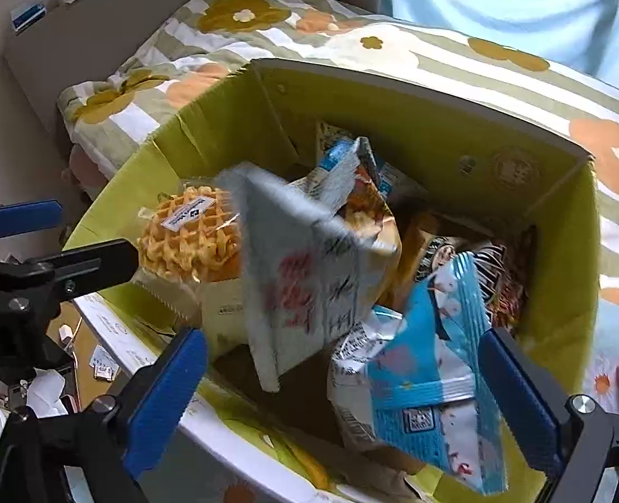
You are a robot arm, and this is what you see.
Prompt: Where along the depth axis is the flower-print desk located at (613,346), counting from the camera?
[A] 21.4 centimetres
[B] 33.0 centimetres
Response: [A] 21.4 centimetres

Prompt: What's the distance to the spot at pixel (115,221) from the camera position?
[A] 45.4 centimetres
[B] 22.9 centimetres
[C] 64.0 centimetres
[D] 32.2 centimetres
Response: [B] 22.9 centimetres

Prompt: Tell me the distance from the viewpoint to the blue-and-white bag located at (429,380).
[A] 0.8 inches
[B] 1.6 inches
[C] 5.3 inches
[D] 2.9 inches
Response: [C] 5.3 inches

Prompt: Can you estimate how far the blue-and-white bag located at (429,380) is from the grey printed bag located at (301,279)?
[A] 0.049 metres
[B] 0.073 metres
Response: [B] 0.073 metres

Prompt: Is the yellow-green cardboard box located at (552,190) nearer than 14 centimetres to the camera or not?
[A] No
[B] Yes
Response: [A] No

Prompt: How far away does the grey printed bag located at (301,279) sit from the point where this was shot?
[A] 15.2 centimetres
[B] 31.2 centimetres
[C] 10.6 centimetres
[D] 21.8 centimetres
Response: [A] 15.2 centimetres

